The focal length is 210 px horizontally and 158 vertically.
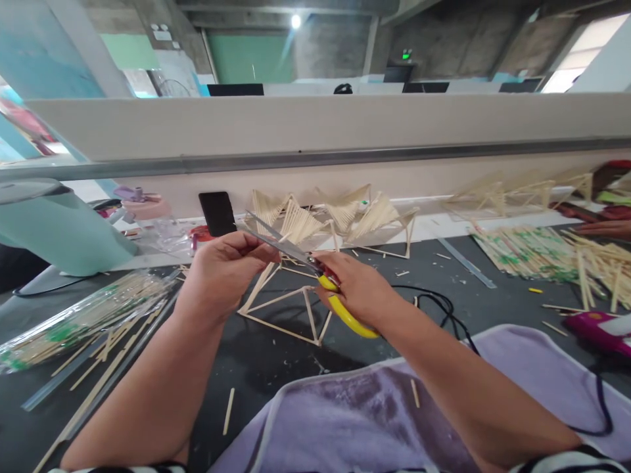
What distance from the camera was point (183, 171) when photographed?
16.32 inches

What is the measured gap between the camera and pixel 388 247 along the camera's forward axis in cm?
57.0

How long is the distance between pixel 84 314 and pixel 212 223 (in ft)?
1.131

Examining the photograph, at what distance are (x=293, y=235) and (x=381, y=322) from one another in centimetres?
32.6

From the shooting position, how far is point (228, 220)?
1.896 ft

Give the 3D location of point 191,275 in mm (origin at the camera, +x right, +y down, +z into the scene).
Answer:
(-113, 47, 181)

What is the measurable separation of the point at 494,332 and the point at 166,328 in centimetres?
48.9

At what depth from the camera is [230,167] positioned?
493 mm

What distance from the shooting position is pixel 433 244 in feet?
1.940

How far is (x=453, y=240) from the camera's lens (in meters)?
0.606

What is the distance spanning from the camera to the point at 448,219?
2.295ft

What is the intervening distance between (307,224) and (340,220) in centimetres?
13.6

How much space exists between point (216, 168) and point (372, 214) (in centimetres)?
40.2

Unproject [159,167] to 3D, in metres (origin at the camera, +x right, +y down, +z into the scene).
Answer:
(-0.323, -0.188, 0.407)

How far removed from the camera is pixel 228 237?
0.201 m

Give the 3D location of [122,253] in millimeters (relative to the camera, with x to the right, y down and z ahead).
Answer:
(-467, 55, 472)

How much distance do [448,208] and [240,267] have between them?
31.37 inches

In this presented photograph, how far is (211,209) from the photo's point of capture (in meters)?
0.559
